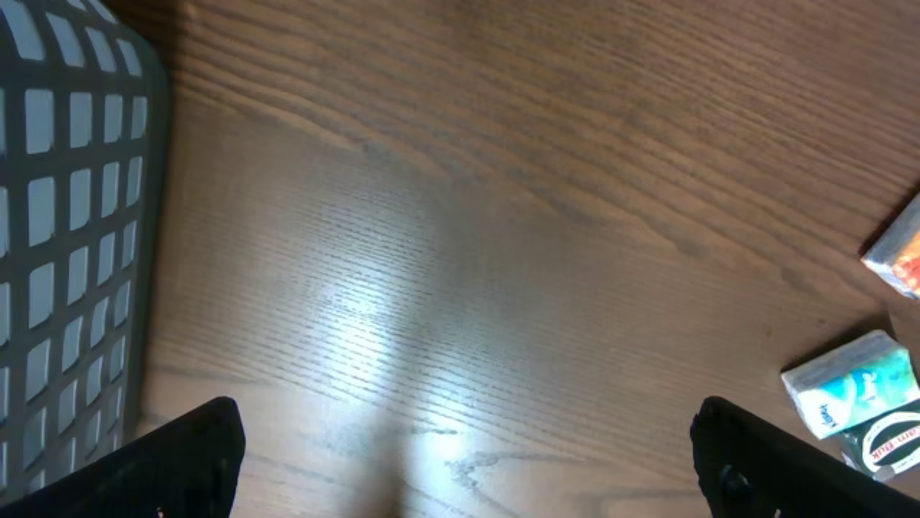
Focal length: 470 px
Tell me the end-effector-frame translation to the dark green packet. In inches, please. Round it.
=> right: 12 inches, down: 8 inches, forward: 7 inches
